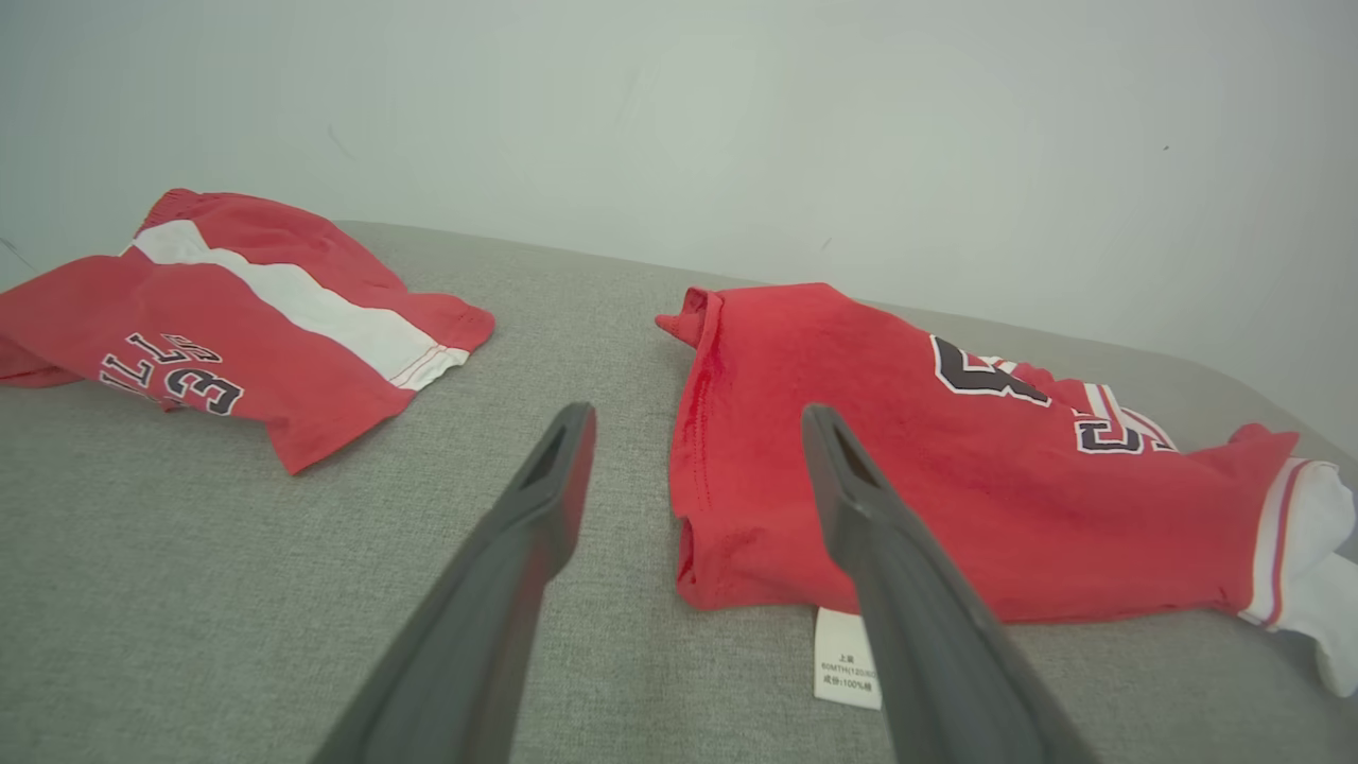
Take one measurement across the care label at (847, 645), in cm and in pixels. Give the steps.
Actual span ≈ 3.2 cm
Endpoints: (846, 703), (848, 614)
Span in the image = √((848 - 846)² + (703 - 614)²) = 89 px
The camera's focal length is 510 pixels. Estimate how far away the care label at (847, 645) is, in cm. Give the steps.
Distance = focal length · actual span / span in the image = 510 · 3.2 / 89 = 18.3 cm
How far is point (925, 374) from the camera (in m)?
0.268
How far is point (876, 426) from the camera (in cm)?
26.1
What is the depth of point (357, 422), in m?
0.221
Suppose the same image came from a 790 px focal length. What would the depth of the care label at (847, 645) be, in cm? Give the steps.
Distance = focal length · actual span / span in the image = 790 · 3.2 / 89 = 28.4 cm
